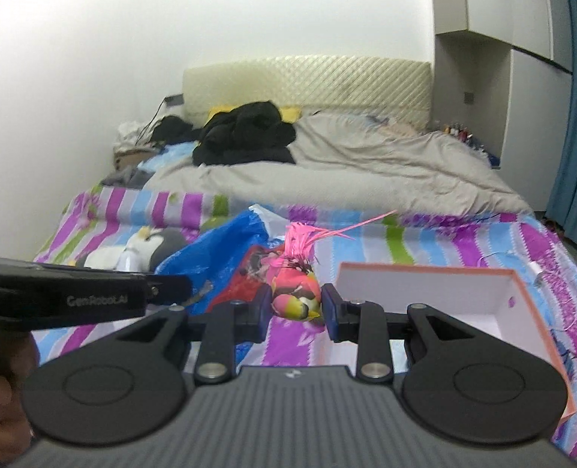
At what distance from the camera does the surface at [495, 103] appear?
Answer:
1.364 m
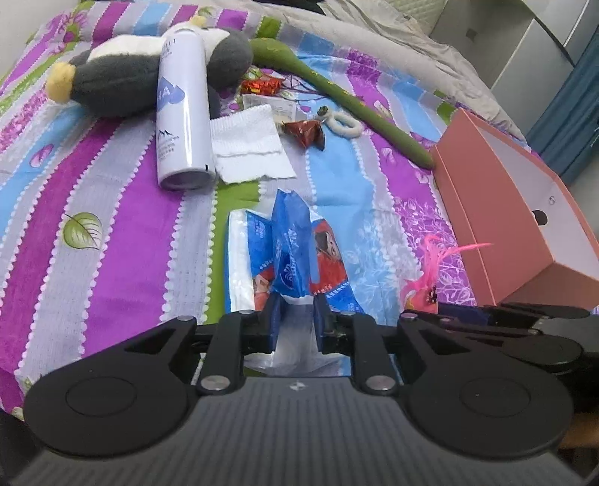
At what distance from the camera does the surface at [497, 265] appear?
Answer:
0.258 m
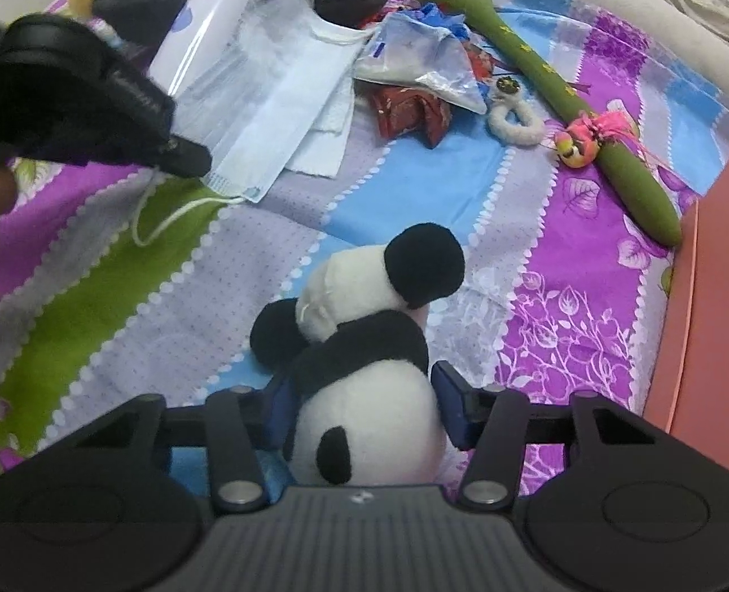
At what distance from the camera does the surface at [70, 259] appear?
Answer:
0.199 m
